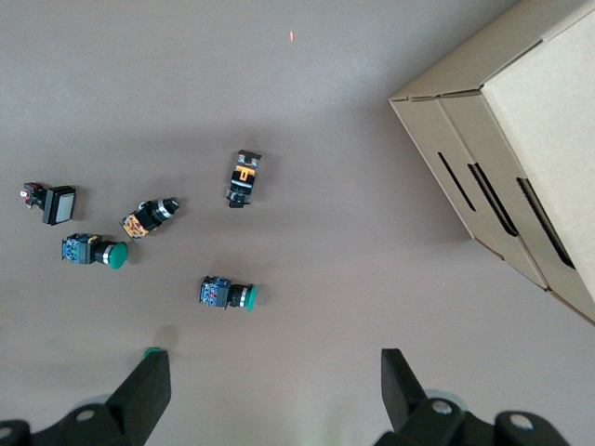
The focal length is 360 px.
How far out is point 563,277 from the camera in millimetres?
307

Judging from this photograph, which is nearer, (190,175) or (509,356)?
(190,175)

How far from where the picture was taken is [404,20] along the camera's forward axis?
17.41 inches

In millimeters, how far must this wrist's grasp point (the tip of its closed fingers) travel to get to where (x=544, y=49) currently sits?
246

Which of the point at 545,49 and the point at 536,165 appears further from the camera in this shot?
the point at 536,165

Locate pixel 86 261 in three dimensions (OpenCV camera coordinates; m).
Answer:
(-0.299, 0.052, 0.502)

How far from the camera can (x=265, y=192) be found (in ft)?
1.660

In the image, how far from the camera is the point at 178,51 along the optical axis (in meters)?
0.449

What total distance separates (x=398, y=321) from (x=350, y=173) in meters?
0.253

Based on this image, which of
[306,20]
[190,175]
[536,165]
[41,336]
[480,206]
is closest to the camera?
[536,165]

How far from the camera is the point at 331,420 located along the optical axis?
63.2cm

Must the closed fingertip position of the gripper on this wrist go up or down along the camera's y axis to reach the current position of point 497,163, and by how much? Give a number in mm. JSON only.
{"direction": "up", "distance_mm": 108}

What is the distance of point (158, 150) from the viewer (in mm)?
485

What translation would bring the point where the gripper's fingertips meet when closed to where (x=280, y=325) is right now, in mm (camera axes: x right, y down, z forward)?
(-20, 101, 408)

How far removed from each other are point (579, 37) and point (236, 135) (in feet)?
1.199

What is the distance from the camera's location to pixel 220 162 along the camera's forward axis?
0.492m

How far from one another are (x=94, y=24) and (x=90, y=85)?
0.234 feet

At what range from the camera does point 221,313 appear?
56.3 centimetres

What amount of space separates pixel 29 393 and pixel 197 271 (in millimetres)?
378

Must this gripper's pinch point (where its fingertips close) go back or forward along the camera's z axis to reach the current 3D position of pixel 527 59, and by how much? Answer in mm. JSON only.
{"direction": "forward", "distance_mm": 64}

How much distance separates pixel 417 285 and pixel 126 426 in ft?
1.647

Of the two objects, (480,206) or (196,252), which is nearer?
(480,206)

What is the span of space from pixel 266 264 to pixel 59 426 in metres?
0.440

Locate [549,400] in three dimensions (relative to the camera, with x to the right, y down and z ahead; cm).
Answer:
(44.1, 31.1, 62.8)

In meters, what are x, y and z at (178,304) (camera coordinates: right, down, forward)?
(-0.189, 0.124, 0.557)

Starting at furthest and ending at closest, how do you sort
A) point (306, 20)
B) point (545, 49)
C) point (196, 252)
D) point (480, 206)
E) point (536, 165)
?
point (196, 252), point (306, 20), point (480, 206), point (536, 165), point (545, 49)

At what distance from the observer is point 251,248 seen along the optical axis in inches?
20.91
